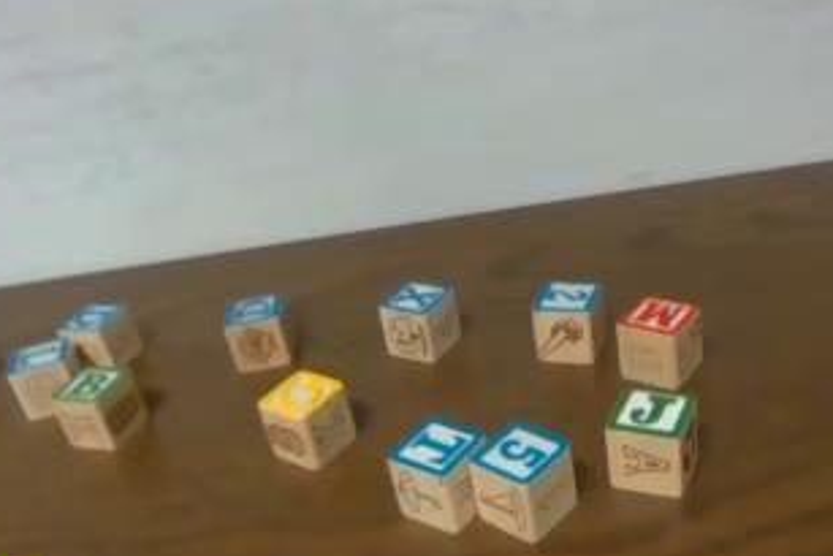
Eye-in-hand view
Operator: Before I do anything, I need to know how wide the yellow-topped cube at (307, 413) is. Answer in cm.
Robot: Approximately 4 cm.
